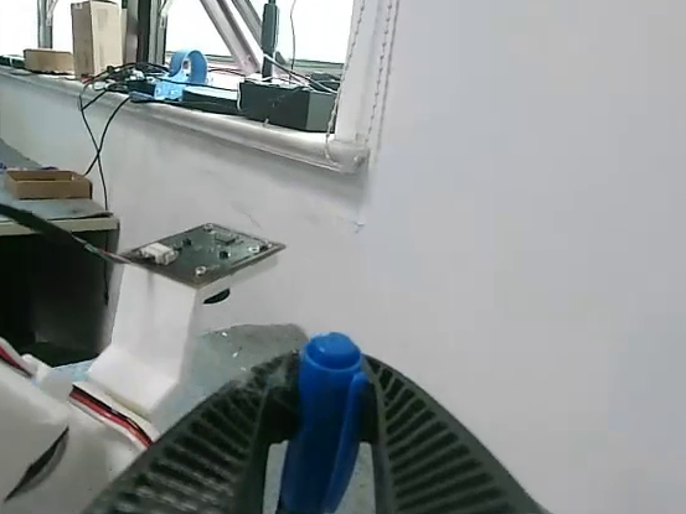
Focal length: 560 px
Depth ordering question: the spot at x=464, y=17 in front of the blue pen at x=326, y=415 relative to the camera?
No.

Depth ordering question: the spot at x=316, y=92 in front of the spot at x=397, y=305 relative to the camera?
No.

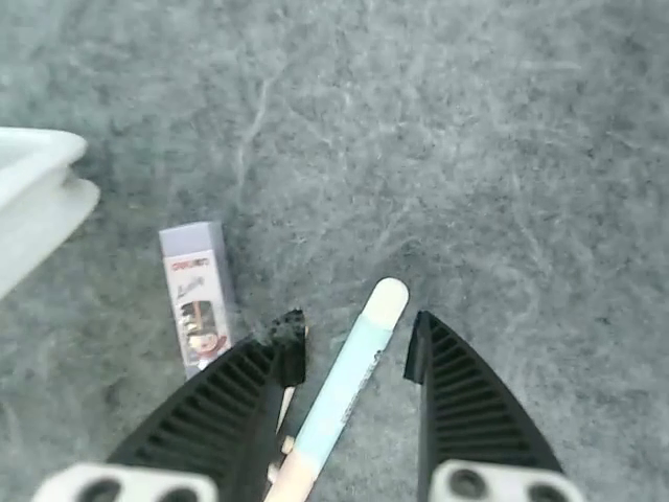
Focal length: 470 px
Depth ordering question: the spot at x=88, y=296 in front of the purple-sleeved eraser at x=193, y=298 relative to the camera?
No.

